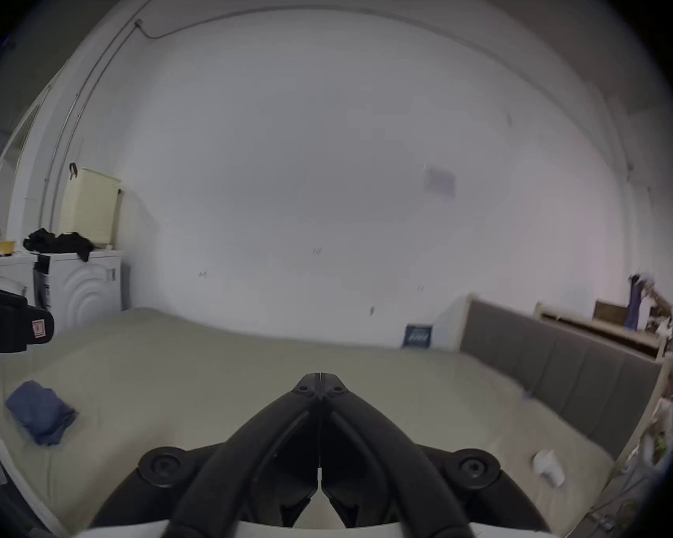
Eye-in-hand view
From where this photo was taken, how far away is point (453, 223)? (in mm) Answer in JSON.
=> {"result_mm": 1228}
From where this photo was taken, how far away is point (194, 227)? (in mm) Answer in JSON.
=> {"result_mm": 1106}
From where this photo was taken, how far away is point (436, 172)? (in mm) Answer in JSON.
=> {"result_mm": 1204}
